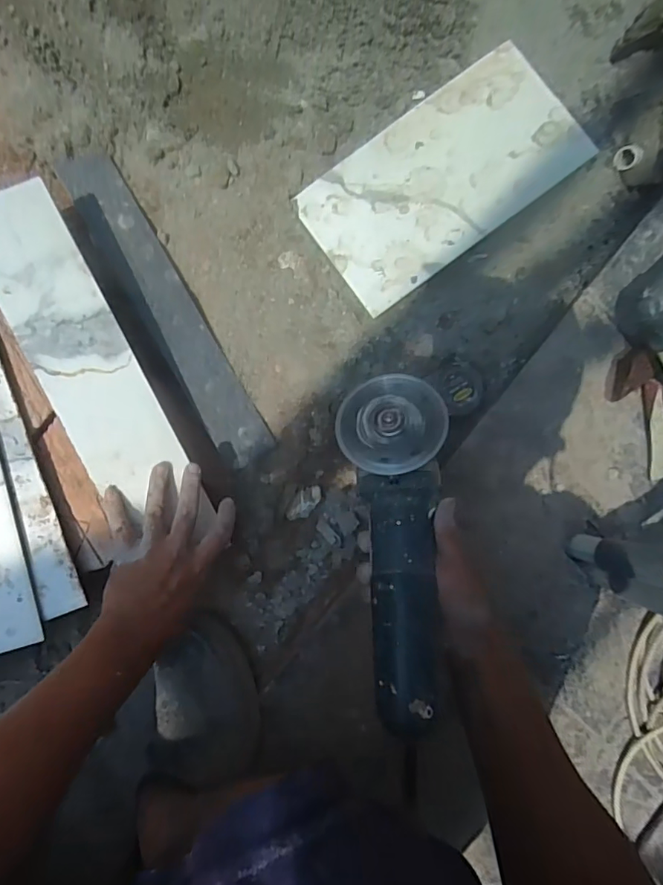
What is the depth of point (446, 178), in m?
0.57
